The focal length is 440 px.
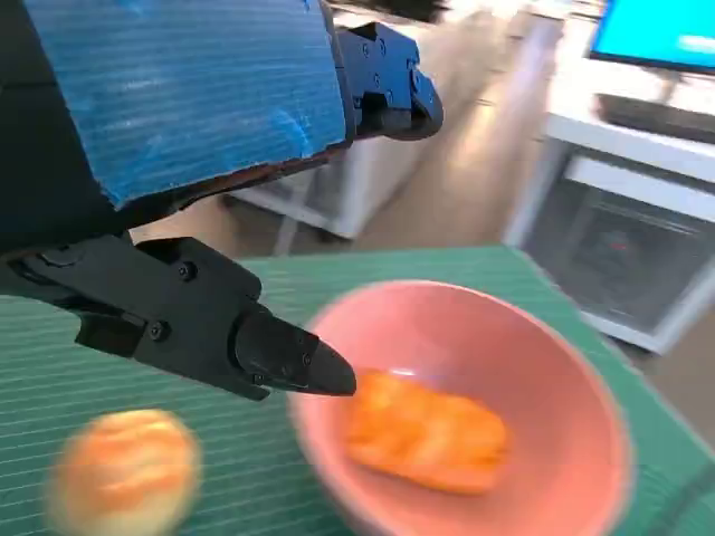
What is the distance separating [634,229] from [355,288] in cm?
105.6

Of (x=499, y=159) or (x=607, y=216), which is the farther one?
(x=499, y=159)

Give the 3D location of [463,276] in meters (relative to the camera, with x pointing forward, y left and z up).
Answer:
(0.521, -0.127, -0.007)

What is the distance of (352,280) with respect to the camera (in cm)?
48.6

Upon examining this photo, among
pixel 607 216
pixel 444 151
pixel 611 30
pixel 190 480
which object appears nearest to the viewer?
pixel 190 480

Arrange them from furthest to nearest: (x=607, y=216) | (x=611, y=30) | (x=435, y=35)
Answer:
1. (x=435, y=35)
2. (x=607, y=216)
3. (x=611, y=30)

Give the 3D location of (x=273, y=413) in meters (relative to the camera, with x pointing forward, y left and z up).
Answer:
(0.338, 0.064, -0.110)

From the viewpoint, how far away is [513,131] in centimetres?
287.5

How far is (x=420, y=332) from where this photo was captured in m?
0.356

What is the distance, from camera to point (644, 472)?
0.344 m

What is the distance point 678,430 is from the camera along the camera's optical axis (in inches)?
15.06

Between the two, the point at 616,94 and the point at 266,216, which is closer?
the point at 616,94

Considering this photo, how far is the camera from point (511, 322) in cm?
33.7

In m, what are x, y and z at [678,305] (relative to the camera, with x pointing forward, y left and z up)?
(1.256, -0.934, -0.100)

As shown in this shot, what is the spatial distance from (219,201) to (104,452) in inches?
64.82

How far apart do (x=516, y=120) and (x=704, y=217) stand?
2350 mm

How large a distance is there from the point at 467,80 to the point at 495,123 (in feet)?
1.548

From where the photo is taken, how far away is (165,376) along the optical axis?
1.146 feet

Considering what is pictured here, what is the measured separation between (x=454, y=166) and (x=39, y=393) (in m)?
2.278

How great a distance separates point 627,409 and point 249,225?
1484mm

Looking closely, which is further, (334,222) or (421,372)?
(334,222)

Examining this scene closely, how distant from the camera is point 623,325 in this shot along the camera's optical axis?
1.356 meters

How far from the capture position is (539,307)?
0.495 m
